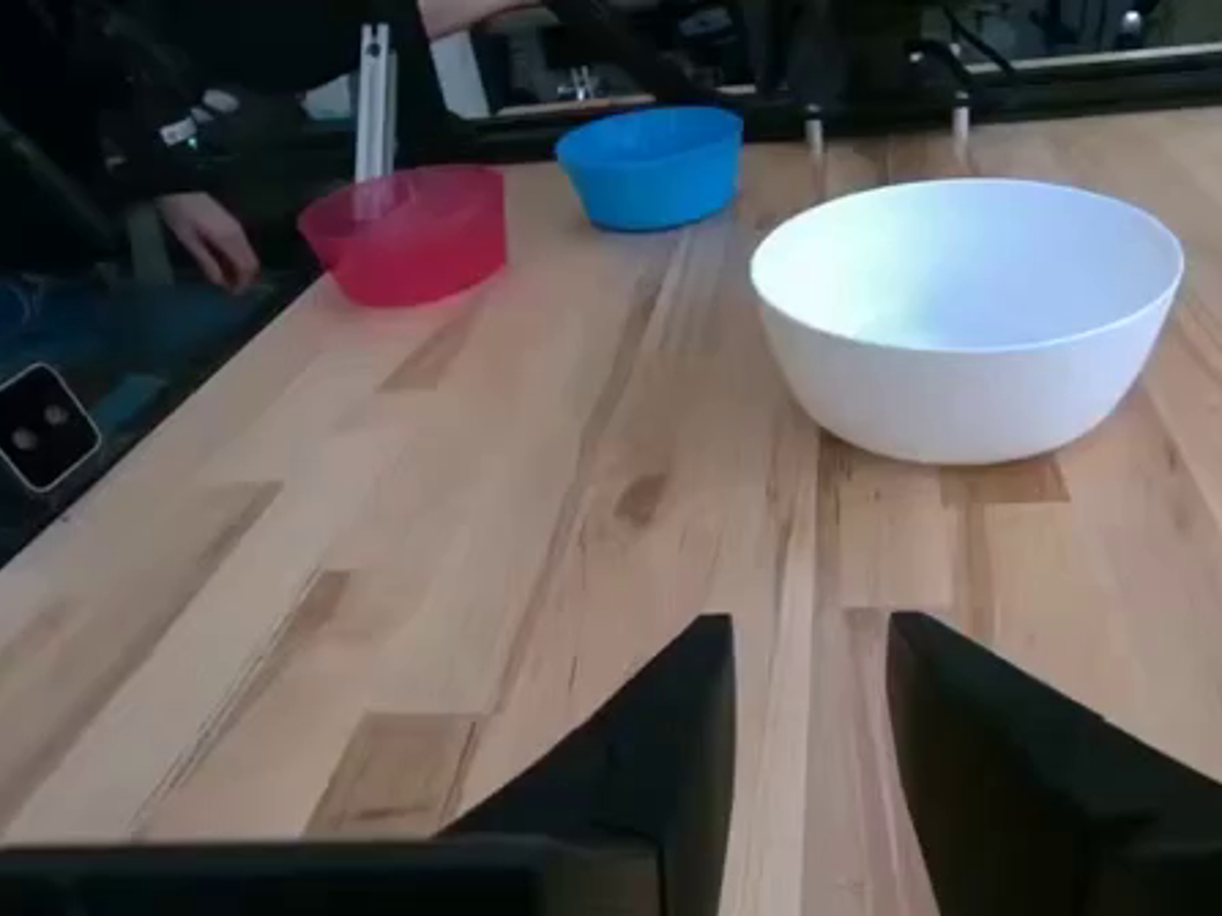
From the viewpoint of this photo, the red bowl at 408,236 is 485 mm away.
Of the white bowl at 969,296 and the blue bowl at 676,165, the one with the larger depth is the blue bowl.
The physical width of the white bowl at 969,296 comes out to 134 mm.
